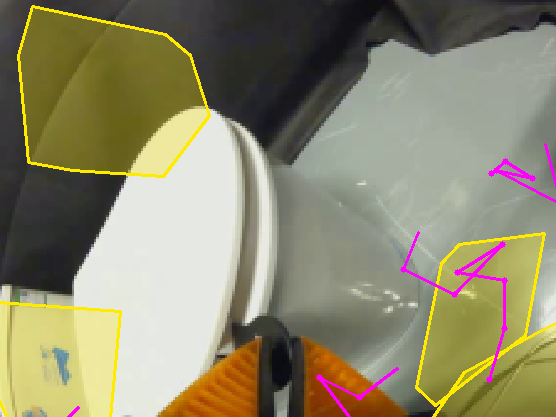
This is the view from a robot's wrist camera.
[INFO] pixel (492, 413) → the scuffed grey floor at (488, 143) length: 419mm
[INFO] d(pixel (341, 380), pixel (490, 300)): 320mm
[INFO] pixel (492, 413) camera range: 232mm
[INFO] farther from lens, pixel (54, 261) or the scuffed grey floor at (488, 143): pixel (54, 261)
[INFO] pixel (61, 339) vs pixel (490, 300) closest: pixel (490, 300)
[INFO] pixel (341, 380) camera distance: 99mm
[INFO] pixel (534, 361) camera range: 228mm
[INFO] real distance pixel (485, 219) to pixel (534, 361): 221mm
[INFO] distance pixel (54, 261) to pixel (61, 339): 355mm
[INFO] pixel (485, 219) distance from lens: 356mm
